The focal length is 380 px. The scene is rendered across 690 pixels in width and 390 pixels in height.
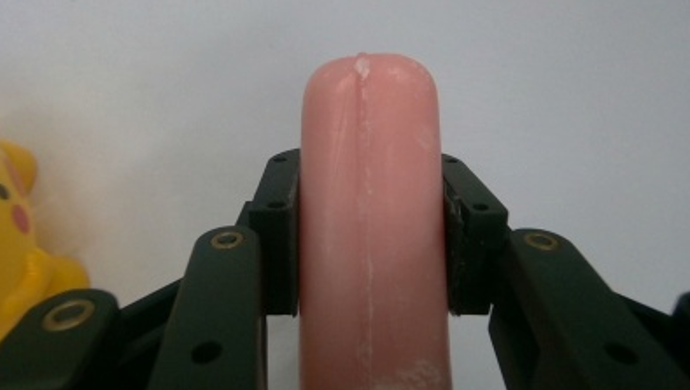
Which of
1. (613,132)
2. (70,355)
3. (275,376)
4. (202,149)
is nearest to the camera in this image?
(70,355)

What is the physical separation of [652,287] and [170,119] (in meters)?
0.242

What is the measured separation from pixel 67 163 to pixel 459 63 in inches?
7.89

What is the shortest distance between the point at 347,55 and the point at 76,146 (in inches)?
5.49

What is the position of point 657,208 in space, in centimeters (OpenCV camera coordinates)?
(15.6, 0.7, 19.2)

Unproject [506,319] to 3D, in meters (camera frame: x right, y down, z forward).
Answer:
(0.032, 0.025, 0.076)

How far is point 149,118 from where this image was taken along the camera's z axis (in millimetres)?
180

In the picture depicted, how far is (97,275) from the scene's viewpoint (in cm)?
15.8

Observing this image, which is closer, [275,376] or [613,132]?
[275,376]

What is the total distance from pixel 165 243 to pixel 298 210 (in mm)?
105

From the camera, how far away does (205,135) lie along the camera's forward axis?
180mm

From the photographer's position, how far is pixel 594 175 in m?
0.194

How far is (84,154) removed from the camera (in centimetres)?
17.2

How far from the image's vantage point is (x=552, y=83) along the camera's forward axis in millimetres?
206

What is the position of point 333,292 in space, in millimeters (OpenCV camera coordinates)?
(-2, 19, 75)

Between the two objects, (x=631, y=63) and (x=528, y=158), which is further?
(x=631, y=63)

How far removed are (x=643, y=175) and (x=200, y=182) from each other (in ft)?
0.725

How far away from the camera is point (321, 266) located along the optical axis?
78 mm

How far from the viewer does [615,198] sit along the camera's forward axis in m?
0.191

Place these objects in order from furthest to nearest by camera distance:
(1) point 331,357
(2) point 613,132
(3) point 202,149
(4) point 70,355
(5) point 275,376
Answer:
(2) point 613,132 > (3) point 202,149 > (5) point 275,376 > (1) point 331,357 > (4) point 70,355

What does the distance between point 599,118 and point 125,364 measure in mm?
233

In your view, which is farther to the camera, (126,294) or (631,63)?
(631,63)

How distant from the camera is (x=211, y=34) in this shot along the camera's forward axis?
7.70 inches
